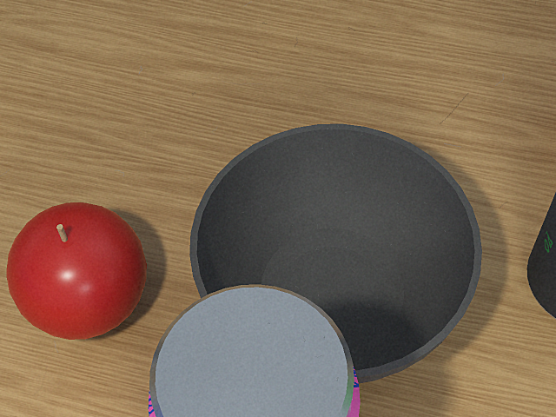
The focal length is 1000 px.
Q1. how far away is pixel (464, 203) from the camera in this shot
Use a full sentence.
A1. In camera coordinates, pixel (464, 203) has a depth of 421 millimetres.

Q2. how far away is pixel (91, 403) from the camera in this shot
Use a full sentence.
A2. In camera coordinates, pixel (91, 403) has a depth of 430 millimetres.

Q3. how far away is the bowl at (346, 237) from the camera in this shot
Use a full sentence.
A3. In camera coordinates, the bowl at (346, 237) has a depth of 465 millimetres.

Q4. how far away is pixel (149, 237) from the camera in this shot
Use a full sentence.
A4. In camera coordinates, pixel (149, 237) has a depth of 473 millimetres.

